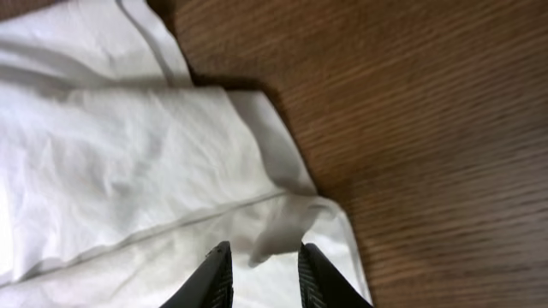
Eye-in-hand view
Input: Report the depth value at the surface at 431,69. (in meters) Reply in plain English.
Output: Looks like 0.098 metres.
Input: Please verify whether the lens is less than 0.3 metres from the surface at 238,247. (yes/no)
Output: Yes.
Input: Tell me the distance from the camera to the surface at 299,62. (in meters) Reply in plain English.
Output: It's roughly 0.109 metres from the lens.
Input: dist the surface at 299,62 to the surface at 243,146? (in meters) Reply in plain English.
Output: I'd say 0.041 metres.
Input: what is distance between the surface at 509,275 and the surface at 428,64
(in meters) Reply in plain English.
Output: My estimate is 0.088 metres.
